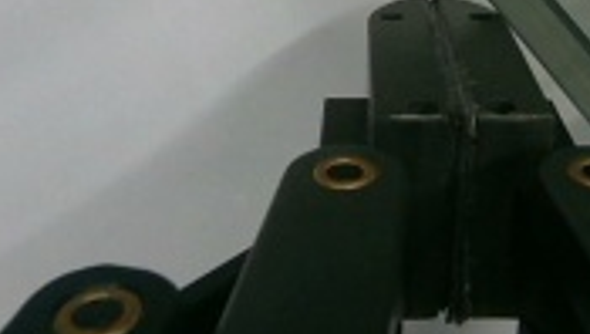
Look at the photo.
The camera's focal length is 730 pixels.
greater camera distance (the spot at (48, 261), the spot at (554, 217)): spot at (48, 261)
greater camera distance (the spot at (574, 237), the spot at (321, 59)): spot at (321, 59)
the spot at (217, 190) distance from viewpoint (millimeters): 106
